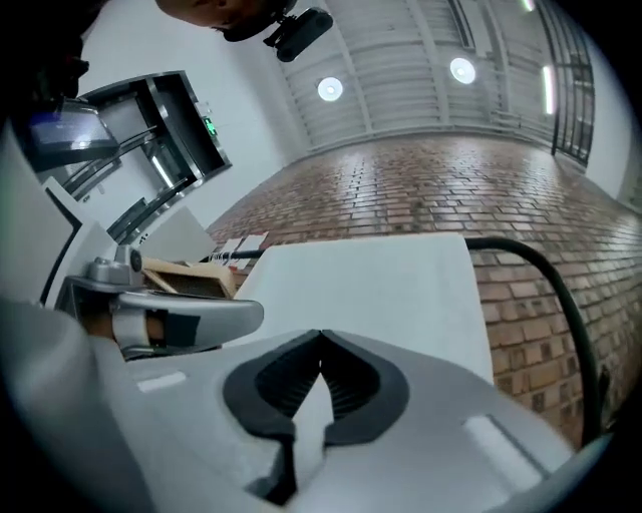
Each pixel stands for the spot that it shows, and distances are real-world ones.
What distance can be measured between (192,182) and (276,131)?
7.573 ft

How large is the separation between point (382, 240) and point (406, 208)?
1.729ft

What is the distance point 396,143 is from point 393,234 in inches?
86.37

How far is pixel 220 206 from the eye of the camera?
1971mm

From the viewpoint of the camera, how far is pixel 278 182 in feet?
6.555

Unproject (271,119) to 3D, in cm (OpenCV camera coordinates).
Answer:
(-114.5, -306.5, 265.1)

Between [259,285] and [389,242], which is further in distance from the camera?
[259,285]

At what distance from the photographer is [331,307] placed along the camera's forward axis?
0.209m

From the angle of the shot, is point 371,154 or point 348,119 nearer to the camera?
point 371,154

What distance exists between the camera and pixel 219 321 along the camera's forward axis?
7.9 centimetres

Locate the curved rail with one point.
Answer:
[553, 276]

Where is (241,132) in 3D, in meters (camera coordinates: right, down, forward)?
(-1.473, -2.237, 2.123)

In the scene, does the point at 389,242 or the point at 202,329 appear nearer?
the point at 202,329

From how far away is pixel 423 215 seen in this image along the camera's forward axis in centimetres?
57.8

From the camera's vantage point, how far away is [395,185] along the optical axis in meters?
0.846

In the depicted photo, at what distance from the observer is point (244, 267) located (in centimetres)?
74.3

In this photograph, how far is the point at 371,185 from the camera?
942 mm

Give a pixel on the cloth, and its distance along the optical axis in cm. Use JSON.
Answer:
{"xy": [381, 292], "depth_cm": 19.6}

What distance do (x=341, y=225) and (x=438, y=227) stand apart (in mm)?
422
